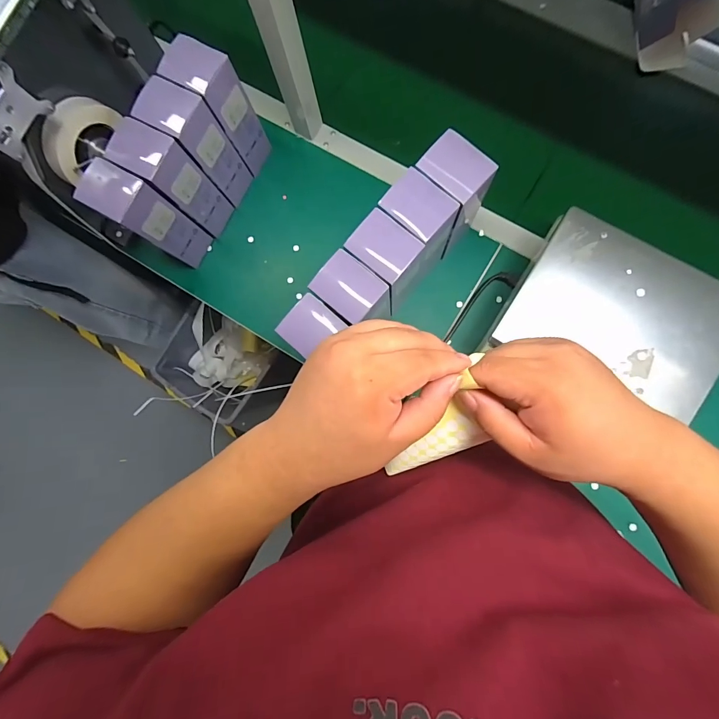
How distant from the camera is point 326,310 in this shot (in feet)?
1.511

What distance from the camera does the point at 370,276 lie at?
46.4 cm

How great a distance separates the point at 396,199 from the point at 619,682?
1.516 ft

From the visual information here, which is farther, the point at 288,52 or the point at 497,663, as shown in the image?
the point at 288,52

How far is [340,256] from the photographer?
46.7 centimetres

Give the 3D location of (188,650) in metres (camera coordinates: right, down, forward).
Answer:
(-0.089, 0.151, 0.197)

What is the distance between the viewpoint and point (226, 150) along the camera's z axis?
594mm

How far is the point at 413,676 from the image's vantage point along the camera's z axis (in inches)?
7.21

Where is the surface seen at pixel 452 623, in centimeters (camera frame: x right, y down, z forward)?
(5.1, 14.6, 21.0)

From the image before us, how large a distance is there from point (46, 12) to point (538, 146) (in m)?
0.766

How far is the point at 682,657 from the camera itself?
0.181 m

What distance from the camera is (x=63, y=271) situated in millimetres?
734

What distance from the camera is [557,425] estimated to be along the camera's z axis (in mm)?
225

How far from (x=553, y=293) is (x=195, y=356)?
901 millimetres

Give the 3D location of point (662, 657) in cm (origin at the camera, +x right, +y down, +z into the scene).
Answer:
(14.6, 14.4, 18.3)

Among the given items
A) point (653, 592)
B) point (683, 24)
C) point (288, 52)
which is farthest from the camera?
point (683, 24)

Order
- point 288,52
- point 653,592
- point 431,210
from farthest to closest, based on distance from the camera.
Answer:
point 288,52
point 431,210
point 653,592

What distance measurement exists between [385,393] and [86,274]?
83.4cm

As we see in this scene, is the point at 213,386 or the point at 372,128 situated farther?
the point at 213,386

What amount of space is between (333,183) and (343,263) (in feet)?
0.958

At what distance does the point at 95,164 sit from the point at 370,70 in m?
0.515

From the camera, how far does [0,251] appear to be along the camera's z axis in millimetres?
648
